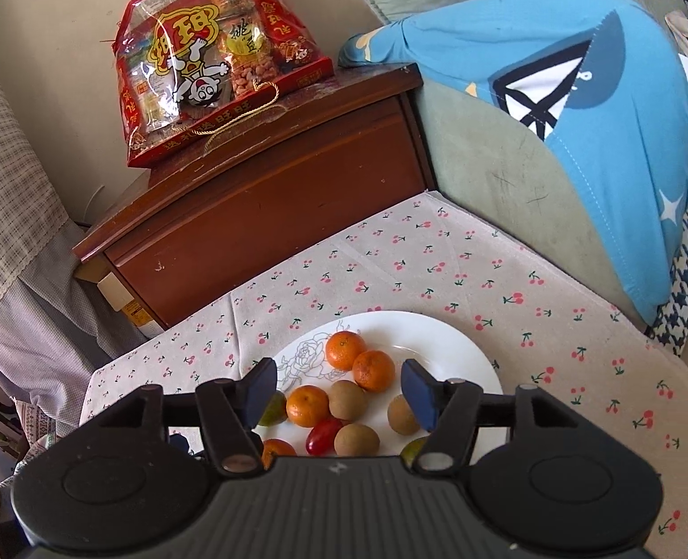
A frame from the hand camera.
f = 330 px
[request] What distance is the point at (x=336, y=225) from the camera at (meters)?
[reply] It's about 0.428 m away.
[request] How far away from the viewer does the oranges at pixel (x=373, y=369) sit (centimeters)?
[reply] Looks like 22.5 cm.
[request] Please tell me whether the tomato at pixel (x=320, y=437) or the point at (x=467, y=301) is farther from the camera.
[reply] I think the point at (x=467, y=301).
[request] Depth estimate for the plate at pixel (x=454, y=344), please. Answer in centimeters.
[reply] Somewhere near 23.2 cm.
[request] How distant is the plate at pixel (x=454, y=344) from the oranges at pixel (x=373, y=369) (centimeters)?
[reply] I get 6.3 cm.
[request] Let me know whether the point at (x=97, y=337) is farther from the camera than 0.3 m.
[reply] Yes.
